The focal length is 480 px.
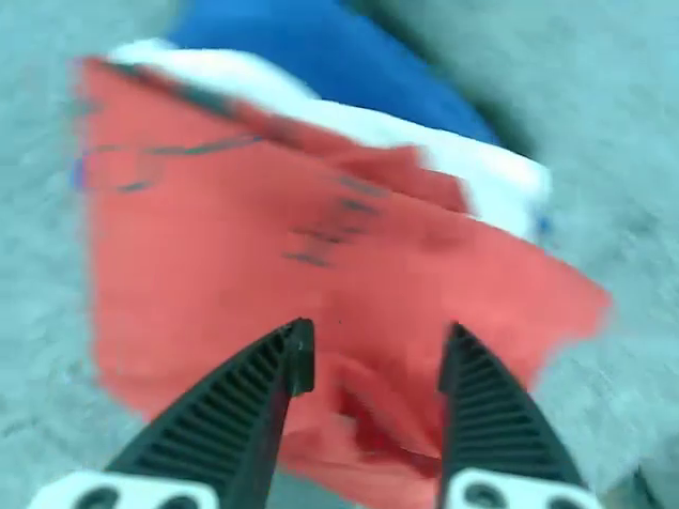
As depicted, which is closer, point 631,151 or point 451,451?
point 451,451

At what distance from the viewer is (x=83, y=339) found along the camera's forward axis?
0.258 m

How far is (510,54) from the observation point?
0.765 feet

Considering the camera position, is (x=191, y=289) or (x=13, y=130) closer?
(x=191, y=289)

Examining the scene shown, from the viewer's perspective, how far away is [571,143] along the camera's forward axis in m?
0.240

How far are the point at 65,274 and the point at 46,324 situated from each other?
30mm

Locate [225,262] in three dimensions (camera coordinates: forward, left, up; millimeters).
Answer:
(174, 41, -3)

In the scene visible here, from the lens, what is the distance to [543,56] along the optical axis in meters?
0.233

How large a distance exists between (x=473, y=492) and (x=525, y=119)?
20.7 centimetres

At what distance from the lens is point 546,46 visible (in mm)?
233

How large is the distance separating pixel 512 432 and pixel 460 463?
13mm

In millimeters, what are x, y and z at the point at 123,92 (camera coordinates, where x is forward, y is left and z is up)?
(167, 73, 55)

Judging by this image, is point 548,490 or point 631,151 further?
point 631,151

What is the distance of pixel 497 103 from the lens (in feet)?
0.777

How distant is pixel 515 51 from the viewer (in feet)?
0.765

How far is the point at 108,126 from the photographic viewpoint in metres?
0.169

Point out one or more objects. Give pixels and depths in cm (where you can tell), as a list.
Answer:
- blue shirt [319, 47]
- white shirt [350, 111]
- red shirt [233, 267]: 17.4 cm

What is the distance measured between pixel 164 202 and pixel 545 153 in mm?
182
